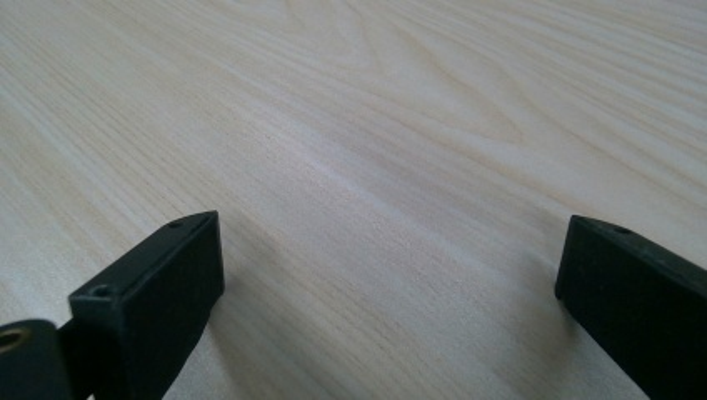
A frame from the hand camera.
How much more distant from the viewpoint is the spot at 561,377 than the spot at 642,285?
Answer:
roughly 2.5 centimeters
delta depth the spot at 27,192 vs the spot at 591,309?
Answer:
roughly 3.8 centimeters
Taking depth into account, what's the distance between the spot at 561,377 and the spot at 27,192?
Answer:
roughly 16.2 centimeters
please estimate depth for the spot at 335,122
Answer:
roughly 12.5 centimeters
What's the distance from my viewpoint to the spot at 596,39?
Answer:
roughly 14.5 centimeters
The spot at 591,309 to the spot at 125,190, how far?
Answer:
roughly 12.9 centimeters
